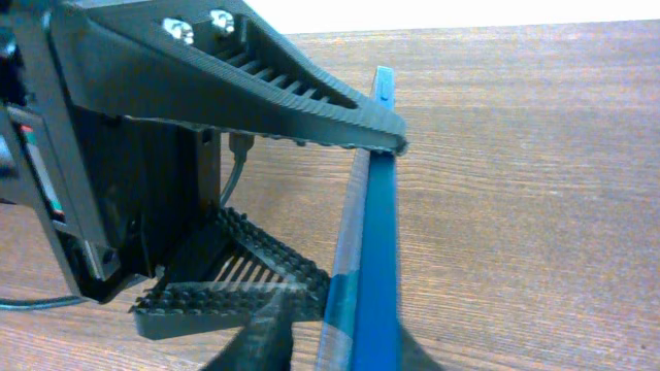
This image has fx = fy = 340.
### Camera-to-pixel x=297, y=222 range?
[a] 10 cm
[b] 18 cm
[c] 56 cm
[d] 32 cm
[d]

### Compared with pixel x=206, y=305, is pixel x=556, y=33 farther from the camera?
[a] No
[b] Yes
[b]

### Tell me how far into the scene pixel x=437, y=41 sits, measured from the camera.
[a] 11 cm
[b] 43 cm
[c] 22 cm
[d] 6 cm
[b]

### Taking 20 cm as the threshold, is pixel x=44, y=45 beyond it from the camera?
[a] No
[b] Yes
[a]

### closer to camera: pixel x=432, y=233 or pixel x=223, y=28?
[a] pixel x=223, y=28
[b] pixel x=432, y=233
[a]

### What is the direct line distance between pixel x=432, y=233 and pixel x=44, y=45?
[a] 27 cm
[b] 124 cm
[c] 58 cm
[a]

